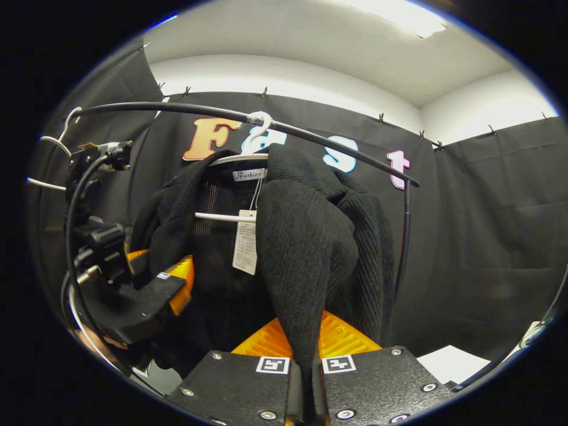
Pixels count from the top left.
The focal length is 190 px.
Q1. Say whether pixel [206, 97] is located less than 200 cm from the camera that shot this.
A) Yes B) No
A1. A

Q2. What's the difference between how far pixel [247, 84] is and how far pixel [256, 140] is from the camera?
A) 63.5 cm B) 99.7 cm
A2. A

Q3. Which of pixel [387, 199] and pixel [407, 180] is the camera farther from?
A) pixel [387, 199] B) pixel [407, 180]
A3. A

